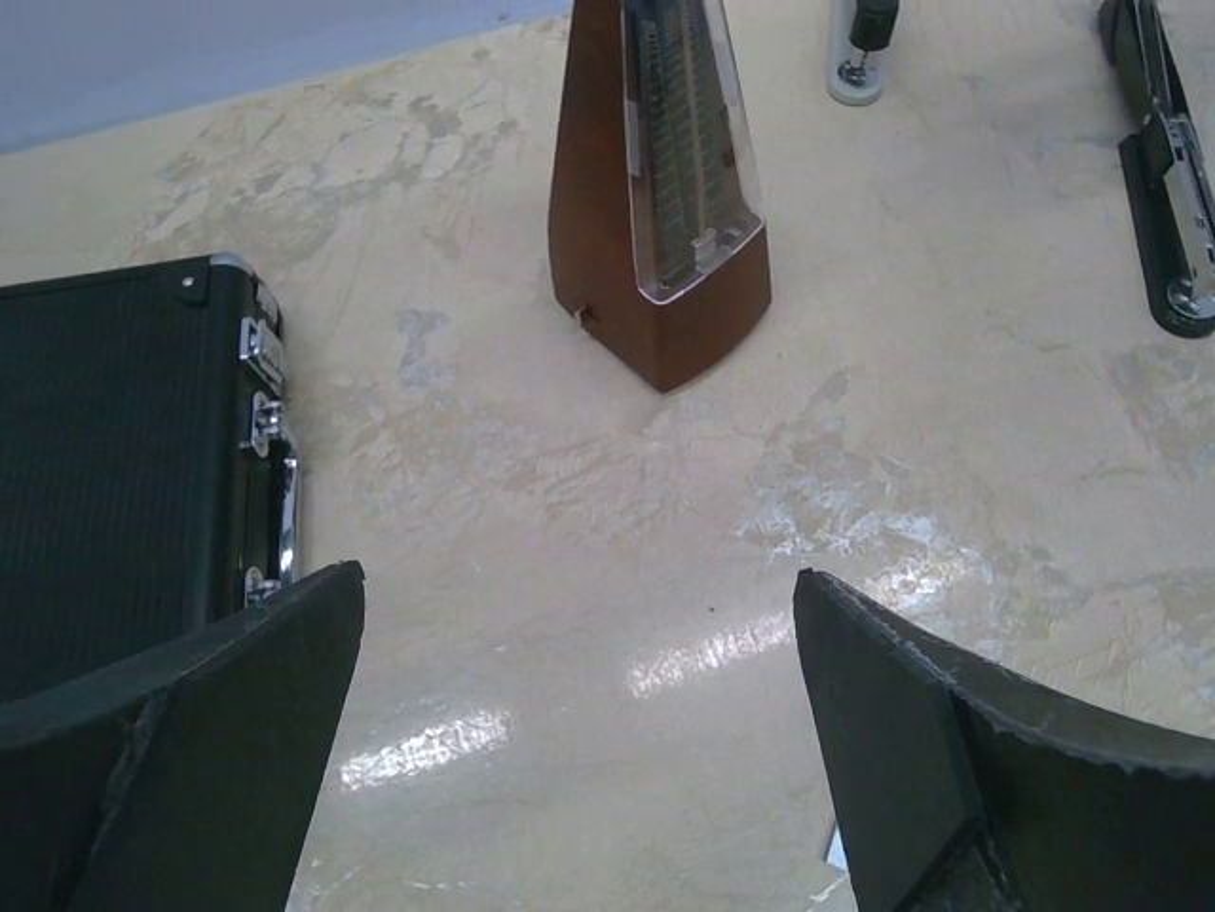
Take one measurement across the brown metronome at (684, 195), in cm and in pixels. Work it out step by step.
Physical size ≈ 10.2 cm
Opposite edges: (553, 195), (758, 195)
Apparent size = 758 − 553 = 205 px
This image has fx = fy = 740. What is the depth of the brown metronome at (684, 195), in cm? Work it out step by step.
Distance from the camera = focal length × physical size / apparent size = 740 × 10.2 / 205 = 36.8 cm
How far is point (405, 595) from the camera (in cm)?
37.4
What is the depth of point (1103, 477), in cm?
38.6
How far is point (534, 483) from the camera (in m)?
0.40
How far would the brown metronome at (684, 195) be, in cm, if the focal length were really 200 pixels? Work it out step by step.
Distance from the camera = focal length × physical size / apparent size = 200 × 10.2 / 205 = 10.0 cm
